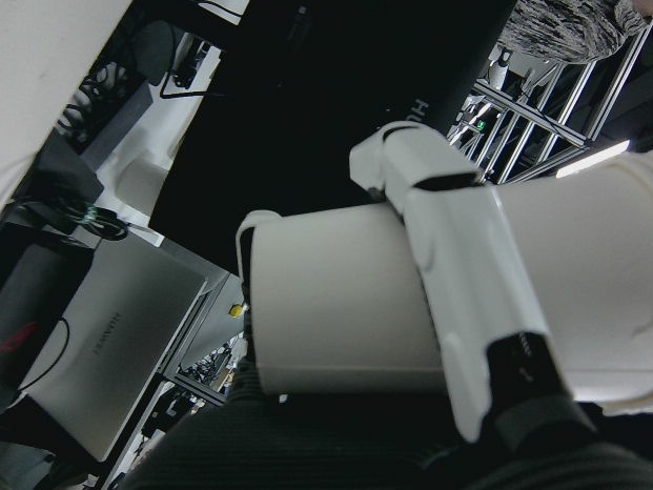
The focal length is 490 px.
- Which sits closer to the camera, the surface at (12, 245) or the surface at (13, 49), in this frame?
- the surface at (13, 49)
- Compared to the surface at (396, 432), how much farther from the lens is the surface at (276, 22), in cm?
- ~54.3 cm
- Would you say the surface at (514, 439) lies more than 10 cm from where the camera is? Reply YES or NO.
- NO
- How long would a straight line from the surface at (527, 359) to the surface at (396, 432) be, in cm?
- ~3.4 cm
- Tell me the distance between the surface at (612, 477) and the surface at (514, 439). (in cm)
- ~1.4 cm
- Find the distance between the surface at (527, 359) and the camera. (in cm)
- ~8.0 cm
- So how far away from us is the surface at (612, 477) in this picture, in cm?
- ~6.9 cm
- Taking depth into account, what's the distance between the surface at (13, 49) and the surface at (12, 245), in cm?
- ~25.6 cm
